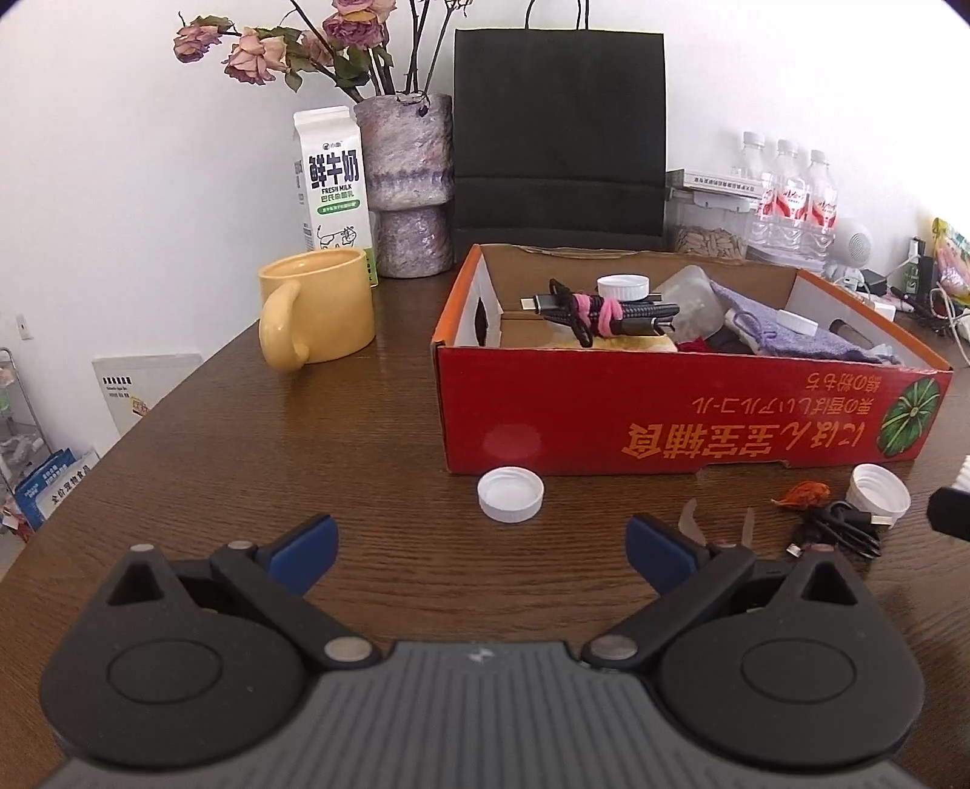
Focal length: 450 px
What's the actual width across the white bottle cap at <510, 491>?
Roughly 1.2 inches.
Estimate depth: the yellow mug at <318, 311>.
The yellow mug at <318, 311> sits about 12.9 inches away.
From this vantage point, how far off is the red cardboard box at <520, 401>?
That's 7.8 inches.
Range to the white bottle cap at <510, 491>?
Maybe 7.9 inches.
